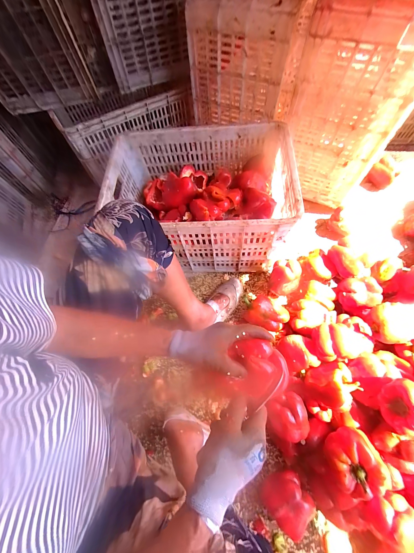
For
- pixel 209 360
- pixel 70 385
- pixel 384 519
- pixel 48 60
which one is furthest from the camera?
pixel 48 60

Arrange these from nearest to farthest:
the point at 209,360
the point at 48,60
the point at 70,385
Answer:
1. the point at 70,385
2. the point at 209,360
3. the point at 48,60

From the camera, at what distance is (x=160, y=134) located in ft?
2.22

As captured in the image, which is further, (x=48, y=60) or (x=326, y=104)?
(x=48, y=60)

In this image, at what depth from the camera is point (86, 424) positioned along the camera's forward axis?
30.5 centimetres

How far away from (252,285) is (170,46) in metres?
0.82

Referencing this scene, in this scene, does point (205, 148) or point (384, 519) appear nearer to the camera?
point (384, 519)

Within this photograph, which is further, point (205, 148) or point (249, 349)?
point (205, 148)

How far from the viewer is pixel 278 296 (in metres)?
0.74

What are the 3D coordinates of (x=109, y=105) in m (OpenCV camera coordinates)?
(-0.386, -0.677, 0.857)

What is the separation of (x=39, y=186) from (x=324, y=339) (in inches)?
46.82

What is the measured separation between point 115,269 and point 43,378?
8.51 inches

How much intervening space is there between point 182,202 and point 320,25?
1.684ft

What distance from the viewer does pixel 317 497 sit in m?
0.50

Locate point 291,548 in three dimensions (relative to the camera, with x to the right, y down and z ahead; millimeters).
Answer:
(198, 635, 505)

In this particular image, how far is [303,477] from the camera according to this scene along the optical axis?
1.803ft

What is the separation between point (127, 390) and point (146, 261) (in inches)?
16.74

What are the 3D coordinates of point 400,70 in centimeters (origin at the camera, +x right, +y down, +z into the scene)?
(43.5, -46.3, 48.6)

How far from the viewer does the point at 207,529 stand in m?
0.23

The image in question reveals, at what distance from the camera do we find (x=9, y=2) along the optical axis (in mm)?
552

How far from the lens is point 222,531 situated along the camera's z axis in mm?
320

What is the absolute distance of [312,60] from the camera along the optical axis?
0.53m

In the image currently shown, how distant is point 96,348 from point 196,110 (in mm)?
837
